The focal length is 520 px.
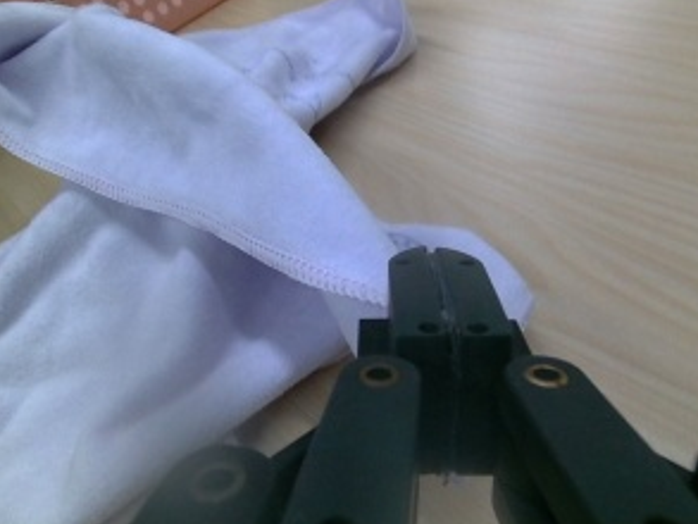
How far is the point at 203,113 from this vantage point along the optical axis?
0.585ft

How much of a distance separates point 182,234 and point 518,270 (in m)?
0.14

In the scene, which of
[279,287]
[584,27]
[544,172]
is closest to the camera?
[279,287]

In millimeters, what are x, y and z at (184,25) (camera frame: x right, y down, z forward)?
(-149, -216, 479)

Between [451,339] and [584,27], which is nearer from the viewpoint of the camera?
[451,339]

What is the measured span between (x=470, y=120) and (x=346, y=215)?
0.561 ft

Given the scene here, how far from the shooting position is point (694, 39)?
278mm

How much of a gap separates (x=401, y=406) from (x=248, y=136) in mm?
127

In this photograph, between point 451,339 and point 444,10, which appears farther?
point 444,10

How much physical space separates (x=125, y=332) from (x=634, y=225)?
21.3 centimetres

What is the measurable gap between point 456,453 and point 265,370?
0.12m

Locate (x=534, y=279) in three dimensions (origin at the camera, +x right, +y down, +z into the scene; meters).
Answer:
(0.077, 0.007, 0.209)

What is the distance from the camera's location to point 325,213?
0.480ft

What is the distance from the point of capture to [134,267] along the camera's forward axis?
0.22m

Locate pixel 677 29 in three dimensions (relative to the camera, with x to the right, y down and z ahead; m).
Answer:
(0.193, -0.136, 0.288)

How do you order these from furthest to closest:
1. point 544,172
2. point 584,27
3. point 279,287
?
point 584,27
point 544,172
point 279,287

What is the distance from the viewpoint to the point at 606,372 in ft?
0.58

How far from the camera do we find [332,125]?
0.32m

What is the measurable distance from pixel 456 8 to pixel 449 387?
1.185 ft

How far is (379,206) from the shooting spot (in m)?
0.26

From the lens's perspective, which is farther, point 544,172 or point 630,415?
point 544,172

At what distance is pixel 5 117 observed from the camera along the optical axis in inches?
7.66

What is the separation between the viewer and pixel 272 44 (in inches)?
14.10
